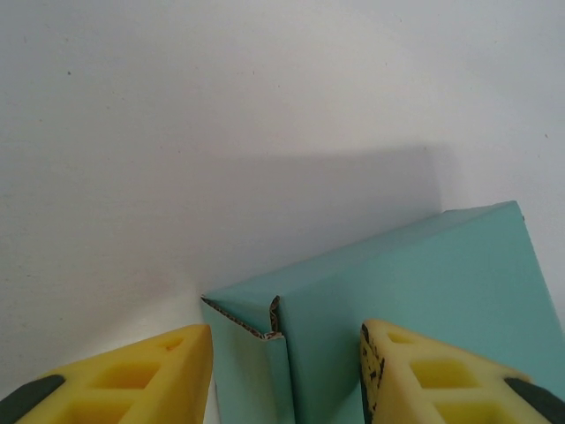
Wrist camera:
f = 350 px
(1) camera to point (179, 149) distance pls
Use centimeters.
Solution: Its depth is about 10.7 cm.
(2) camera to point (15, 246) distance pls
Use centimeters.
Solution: Its depth is about 8.4 cm.
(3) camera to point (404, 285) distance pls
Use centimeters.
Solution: Its depth is about 10.9 cm.
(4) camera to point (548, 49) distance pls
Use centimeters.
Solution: Its depth is about 28.3 cm.
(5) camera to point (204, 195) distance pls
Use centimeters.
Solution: Its depth is about 11.3 cm.
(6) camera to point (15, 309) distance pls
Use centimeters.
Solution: Its depth is about 8.5 cm.
